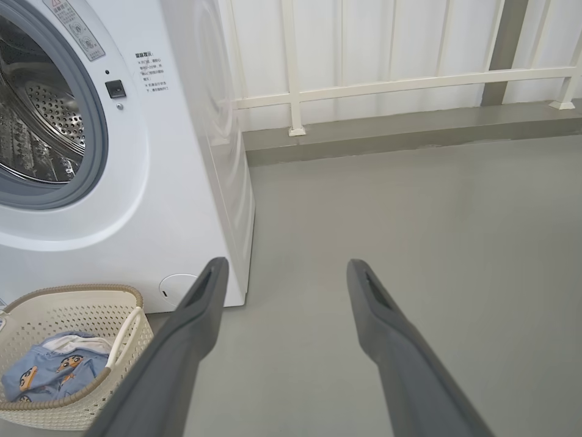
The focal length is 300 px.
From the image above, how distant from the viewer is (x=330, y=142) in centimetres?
109.7

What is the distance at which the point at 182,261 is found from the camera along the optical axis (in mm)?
521

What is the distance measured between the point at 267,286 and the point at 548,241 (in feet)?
2.08

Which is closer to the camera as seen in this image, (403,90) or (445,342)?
(445,342)

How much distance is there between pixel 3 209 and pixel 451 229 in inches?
35.73

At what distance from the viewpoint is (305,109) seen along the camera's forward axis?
118.9 centimetres

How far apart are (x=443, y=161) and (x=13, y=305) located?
3.866 ft

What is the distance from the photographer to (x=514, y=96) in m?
1.18

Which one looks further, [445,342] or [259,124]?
[259,124]

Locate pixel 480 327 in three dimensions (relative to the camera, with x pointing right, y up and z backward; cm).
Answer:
(33.0, -18.9, -53.5)

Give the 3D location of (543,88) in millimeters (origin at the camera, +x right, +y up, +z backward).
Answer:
(957, 490, -1145)

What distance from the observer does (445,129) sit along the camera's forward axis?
1.07 meters

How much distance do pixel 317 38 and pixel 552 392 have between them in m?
1.10

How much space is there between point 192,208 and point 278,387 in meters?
0.32

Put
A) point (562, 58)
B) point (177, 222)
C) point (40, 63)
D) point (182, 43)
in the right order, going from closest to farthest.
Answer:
point (182, 43)
point (177, 222)
point (40, 63)
point (562, 58)

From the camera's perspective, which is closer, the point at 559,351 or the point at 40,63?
the point at 559,351

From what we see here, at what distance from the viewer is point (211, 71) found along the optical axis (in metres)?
0.50

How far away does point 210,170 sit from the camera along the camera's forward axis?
17.49 inches

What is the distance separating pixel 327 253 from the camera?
72.3cm

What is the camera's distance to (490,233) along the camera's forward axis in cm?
72.4

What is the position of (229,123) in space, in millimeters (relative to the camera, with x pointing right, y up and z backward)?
(-126, 194, -615)

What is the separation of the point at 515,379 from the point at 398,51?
102.9 centimetres

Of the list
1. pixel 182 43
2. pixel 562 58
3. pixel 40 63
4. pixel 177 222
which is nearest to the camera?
pixel 182 43
